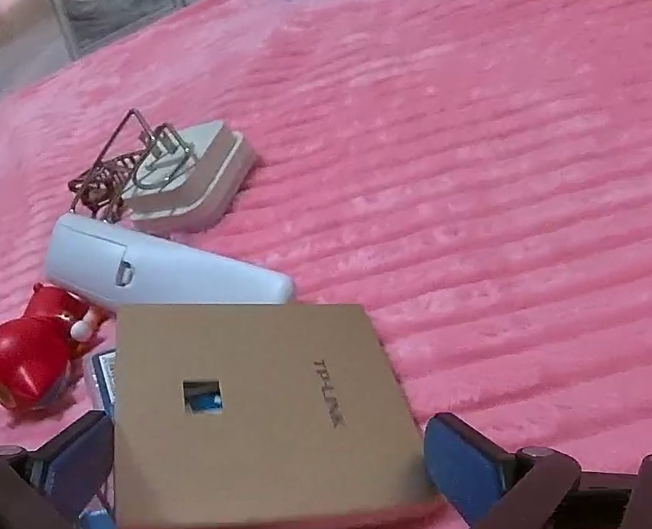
Q: Looking at this photo, is the tan square faceplate at [265, 413] farther from the camera than the surface at [391, 151]?
A: No
Q: How far do you reckon the white block at [195, 183] is from the tan square faceplate at [265, 413]? I need it in cm. No need to be exact. Just the number.
A: 18
Q: How much distance separates the camera from the white block at [195, 183]? I need it in cm. No need to be exact. Just the number.
A: 29
